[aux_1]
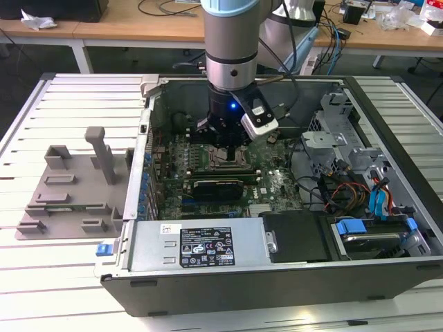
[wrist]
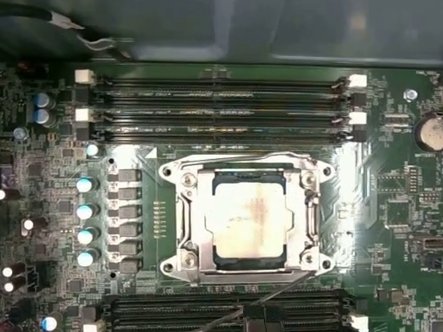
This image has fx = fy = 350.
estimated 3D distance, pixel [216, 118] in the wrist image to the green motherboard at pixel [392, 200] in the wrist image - 12.0 cm
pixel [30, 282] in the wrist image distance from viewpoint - 19.4 cm
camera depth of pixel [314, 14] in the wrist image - 15.0 cm
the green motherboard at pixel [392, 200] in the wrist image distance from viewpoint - 20.7 cm
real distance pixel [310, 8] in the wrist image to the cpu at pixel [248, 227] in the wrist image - 11.6 cm
